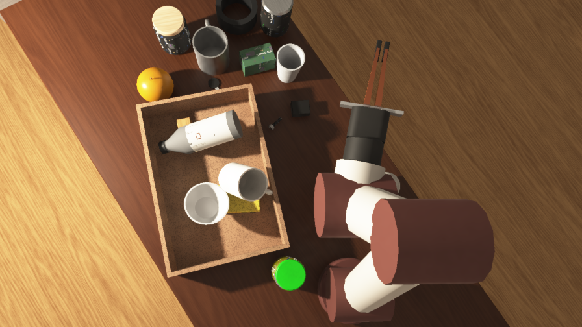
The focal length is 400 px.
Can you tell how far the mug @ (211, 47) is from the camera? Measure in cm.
100.0 cm
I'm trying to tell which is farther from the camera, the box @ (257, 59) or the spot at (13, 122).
the spot at (13, 122)
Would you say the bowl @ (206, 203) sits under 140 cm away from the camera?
yes
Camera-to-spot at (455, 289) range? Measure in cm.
95.4 cm
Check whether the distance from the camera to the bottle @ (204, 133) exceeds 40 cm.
yes
